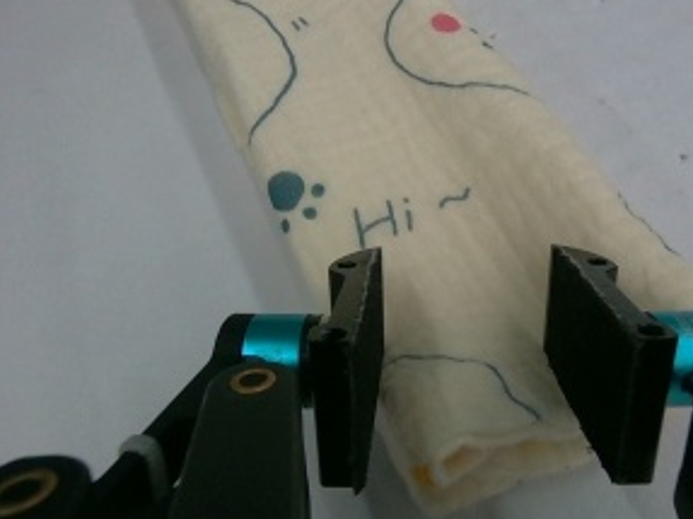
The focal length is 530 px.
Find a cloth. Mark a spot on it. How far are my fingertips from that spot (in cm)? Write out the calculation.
Where the fingertips would meet: at (453, 302), depth ≈ 11.2 cm
Cloth: at (411, 155), depth ≈ 12.2 cm
Forward = object depth - fingertip depth = 12.2 - 11.2 = 1.0 cm
Right of the fingertips ≈ -0.9 cm
Down from the fingertips ≈ -3.4 cm
Straight-line distance = sqrt(forward^2 + right^2 + down^2) = sqrt(1.0^2 + (-0.9)^2 + (-3.4)^2) = 3.7 cm
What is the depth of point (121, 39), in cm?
18.4
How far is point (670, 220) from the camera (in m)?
0.127
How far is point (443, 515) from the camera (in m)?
0.101
